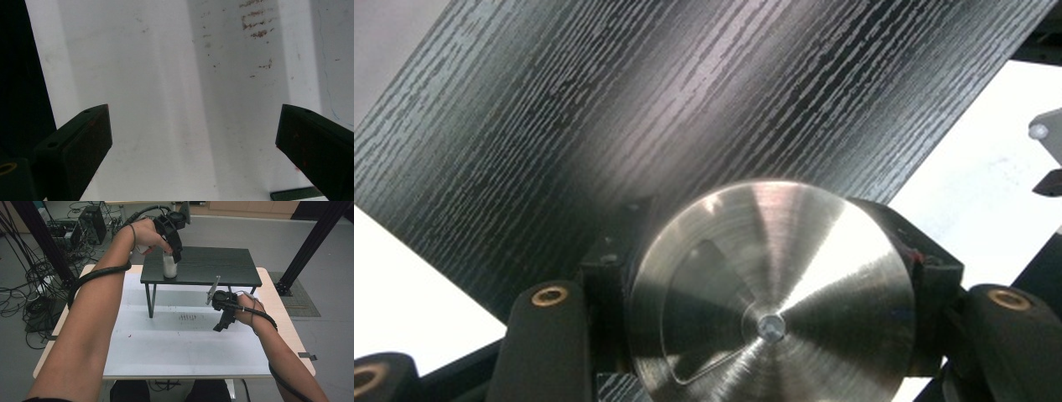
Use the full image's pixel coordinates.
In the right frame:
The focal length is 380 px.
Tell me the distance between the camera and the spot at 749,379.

Around 7.3 cm.

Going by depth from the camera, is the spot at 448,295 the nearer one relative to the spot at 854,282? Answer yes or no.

No.

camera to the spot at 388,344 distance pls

Around 40.4 cm.

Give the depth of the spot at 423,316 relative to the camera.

Around 40.0 cm.

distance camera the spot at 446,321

Around 40.0 cm.

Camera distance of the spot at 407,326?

Around 40.1 cm.

